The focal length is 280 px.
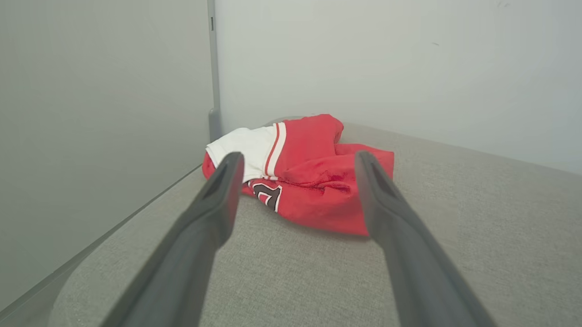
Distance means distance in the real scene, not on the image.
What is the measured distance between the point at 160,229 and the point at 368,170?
0.954ft

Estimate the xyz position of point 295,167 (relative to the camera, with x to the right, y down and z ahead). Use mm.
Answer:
(5, 4, 310)

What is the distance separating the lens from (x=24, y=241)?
538mm

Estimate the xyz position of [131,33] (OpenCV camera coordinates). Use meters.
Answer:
(-0.346, -0.282, 0.600)

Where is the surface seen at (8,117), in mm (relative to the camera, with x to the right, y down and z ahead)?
(-459, -75, 457)

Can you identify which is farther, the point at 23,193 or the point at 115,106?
the point at 115,106

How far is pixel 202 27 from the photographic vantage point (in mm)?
771

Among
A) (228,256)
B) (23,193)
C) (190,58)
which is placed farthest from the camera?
(190,58)

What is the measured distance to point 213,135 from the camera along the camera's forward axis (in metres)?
0.958

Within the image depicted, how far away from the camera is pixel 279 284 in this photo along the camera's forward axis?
258 mm

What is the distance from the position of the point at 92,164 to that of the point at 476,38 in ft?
2.824

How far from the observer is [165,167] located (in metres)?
0.814

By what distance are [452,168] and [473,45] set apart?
1.085ft

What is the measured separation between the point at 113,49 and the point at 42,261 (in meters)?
0.449

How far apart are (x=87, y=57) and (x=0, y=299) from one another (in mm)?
472

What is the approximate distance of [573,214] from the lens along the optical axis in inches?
12.48

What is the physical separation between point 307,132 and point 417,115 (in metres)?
0.408

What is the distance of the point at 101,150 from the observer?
62.8cm

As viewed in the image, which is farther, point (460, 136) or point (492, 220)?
point (460, 136)

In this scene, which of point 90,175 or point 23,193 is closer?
point 23,193

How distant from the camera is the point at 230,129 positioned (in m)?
0.962

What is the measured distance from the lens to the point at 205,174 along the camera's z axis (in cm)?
38.0

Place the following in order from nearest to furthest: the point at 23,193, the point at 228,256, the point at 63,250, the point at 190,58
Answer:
the point at 228,256 < the point at 23,193 < the point at 63,250 < the point at 190,58
